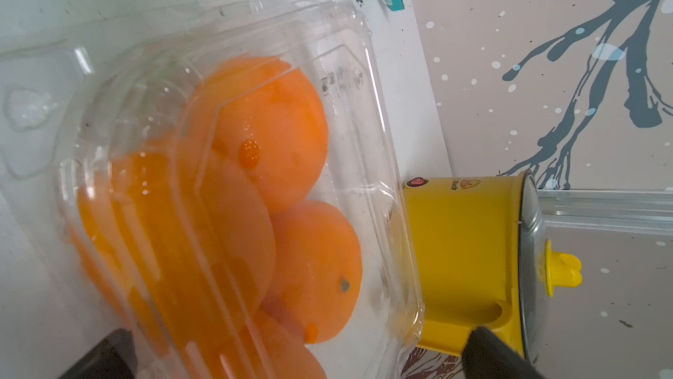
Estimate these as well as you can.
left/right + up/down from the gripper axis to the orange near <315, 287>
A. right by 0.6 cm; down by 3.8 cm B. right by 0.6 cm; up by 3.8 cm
A
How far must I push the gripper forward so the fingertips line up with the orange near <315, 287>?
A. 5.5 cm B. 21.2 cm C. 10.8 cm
A
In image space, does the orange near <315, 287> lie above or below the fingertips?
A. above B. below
A
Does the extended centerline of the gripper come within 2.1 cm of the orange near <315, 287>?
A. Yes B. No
B
